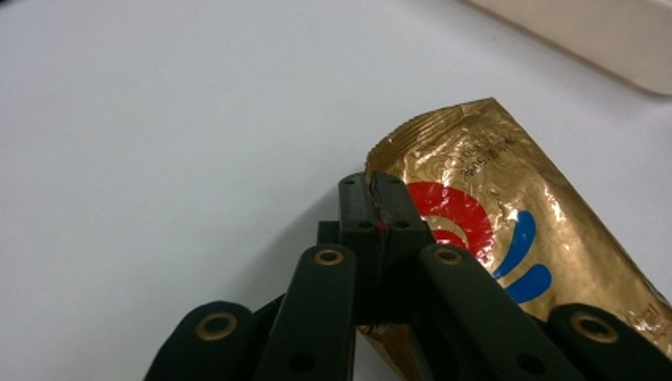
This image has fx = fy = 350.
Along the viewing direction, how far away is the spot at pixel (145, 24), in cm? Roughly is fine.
Maybe 24 centimeters.
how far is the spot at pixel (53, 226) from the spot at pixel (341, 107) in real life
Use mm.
About 158 millimeters, straight-line.
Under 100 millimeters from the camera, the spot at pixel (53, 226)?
no
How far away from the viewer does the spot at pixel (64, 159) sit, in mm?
Roughly 181 millimeters from the viewpoint.
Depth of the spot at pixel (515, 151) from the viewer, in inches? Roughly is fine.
The depth is 4 inches.
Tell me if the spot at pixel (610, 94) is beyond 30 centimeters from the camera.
no
